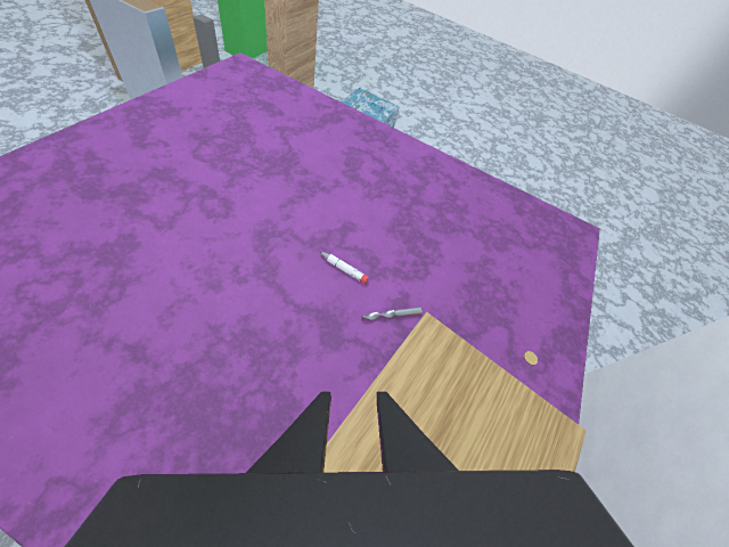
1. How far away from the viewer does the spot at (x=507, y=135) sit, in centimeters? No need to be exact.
Looks like 251 centimeters.
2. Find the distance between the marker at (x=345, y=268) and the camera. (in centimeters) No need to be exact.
I'd say 54 centimeters.
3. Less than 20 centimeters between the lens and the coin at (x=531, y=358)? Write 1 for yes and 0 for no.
0
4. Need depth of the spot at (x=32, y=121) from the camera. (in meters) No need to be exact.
Depth: 1.69 meters.
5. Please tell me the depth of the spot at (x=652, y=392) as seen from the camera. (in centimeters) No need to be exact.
Depth: 83 centimeters.
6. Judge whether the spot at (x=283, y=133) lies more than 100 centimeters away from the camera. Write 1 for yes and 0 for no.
0
